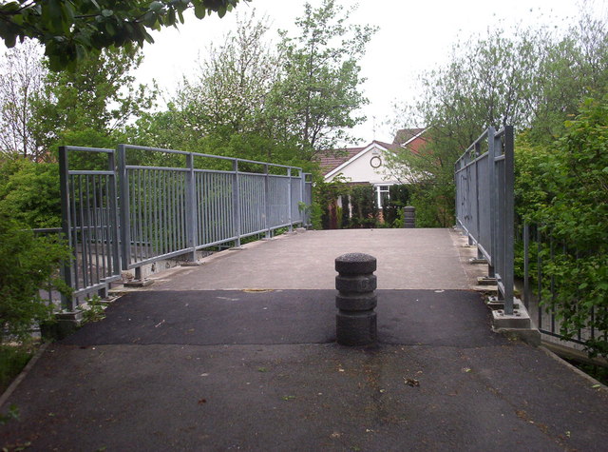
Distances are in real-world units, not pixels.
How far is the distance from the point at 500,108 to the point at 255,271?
545 inches

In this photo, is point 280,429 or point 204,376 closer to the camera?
point 280,429

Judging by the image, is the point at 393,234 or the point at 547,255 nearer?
the point at 547,255

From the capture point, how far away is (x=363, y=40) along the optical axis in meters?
28.2

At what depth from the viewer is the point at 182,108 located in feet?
80.5

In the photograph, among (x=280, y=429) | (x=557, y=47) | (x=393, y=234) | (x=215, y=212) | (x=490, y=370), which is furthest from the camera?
(x=557, y=47)

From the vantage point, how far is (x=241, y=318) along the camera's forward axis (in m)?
5.81

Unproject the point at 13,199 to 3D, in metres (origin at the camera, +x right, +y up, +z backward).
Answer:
(-8.17, 0.75, -16.27)

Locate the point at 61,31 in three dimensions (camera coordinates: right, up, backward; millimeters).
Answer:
(-1709, 1365, -4070)

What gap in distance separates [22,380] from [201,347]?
4.68 feet

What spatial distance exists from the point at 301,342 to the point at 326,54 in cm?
2427

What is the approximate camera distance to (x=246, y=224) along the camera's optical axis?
1161 centimetres

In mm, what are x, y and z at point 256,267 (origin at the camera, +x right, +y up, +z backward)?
(-724, -631, -8727)

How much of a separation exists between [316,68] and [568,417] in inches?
985

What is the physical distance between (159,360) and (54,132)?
21609 mm

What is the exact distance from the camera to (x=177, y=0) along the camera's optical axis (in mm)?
4215

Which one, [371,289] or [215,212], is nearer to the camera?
[371,289]

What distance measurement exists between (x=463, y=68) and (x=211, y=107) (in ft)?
31.6

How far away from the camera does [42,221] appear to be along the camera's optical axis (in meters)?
16.7

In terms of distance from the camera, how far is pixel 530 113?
18938mm

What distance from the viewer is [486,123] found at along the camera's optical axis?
64.7 feet

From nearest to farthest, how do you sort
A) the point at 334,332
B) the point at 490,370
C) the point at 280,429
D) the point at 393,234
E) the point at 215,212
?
the point at 280,429 → the point at 490,370 → the point at 334,332 → the point at 215,212 → the point at 393,234

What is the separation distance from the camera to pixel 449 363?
14.9ft
